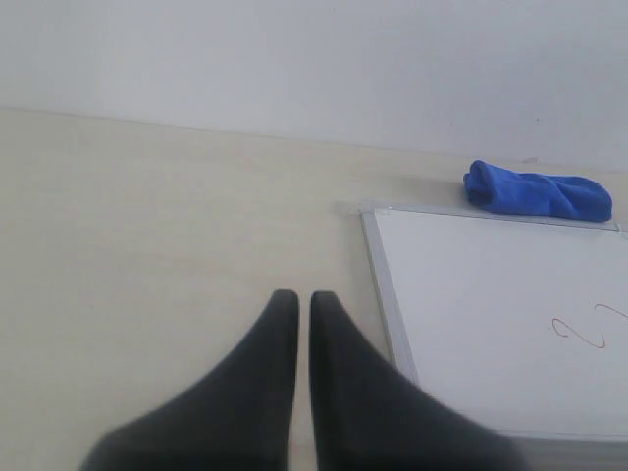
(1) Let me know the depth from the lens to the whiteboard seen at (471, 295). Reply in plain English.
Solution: Maybe 42.1 cm.
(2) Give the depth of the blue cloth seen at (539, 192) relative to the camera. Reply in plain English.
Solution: Around 54.8 cm.
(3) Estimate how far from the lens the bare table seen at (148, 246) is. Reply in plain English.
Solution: I'd say 44.0 cm.
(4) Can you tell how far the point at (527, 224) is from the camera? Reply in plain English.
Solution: The camera is 54.0 cm from the point at (527, 224).
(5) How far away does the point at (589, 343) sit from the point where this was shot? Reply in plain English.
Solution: It's roughly 38.7 cm from the lens.
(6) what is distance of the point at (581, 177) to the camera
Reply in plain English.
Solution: Roughly 63.6 cm from the viewpoint.
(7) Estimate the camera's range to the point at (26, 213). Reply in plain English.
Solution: Its depth is about 46.4 cm.
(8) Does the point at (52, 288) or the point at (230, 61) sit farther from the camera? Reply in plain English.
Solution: The point at (230, 61) is deeper.
